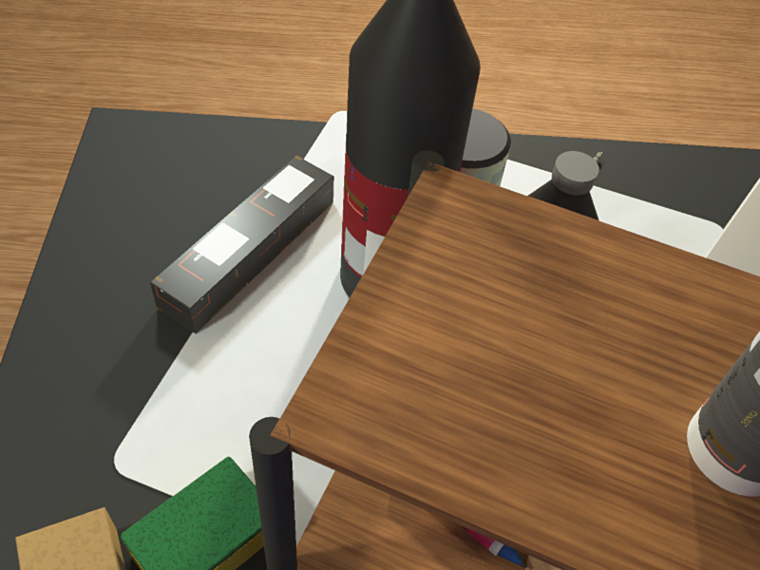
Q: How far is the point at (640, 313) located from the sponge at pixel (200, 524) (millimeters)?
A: ~314 mm
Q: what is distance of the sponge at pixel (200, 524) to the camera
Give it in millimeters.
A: ~537 mm
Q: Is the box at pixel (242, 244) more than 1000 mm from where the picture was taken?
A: no
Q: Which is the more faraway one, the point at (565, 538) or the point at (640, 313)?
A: the point at (640, 313)
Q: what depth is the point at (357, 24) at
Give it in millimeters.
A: ~2312 mm
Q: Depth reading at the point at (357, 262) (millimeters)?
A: ~657 mm
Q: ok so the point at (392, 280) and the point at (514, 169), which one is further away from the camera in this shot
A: the point at (514, 169)
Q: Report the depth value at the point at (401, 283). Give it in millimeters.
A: ~449 mm
